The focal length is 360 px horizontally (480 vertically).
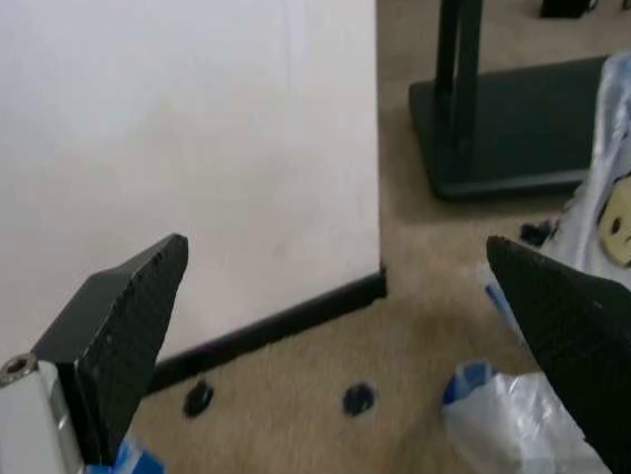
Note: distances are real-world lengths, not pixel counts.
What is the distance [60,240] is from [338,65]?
1.368 feet

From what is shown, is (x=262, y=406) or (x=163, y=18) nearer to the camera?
(x=163, y=18)

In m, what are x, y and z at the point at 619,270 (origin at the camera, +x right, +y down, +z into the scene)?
(0.346, 0.029, 0.421)

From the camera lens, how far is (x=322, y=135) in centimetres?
52.2

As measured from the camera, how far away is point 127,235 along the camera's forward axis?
0.493 metres

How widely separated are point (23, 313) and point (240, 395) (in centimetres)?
33.9

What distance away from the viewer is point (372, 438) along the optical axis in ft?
1.795

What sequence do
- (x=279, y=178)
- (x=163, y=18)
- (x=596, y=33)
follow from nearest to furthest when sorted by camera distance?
(x=163, y=18) → (x=279, y=178) → (x=596, y=33)

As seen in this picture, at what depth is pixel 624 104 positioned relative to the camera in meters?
0.454

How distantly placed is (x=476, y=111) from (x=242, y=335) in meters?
0.714

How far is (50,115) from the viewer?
402 millimetres

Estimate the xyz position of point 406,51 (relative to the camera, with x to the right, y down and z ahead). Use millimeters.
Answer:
(358, -547, 1429)

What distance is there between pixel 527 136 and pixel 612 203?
43.9 cm

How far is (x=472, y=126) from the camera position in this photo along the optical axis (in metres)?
0.850

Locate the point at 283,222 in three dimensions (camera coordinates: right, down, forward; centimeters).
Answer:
(-5.1, -1.7, 56.6)

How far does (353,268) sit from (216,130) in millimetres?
311

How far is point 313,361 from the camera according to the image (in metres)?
0.637

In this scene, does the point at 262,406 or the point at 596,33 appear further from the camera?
the point at 596,33

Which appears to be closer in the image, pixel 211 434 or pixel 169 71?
pixel 169 71

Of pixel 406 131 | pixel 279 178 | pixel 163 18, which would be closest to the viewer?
pixel 163 18

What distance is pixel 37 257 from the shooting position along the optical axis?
1.531ft

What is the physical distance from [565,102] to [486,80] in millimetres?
196

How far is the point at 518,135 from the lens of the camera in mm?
840
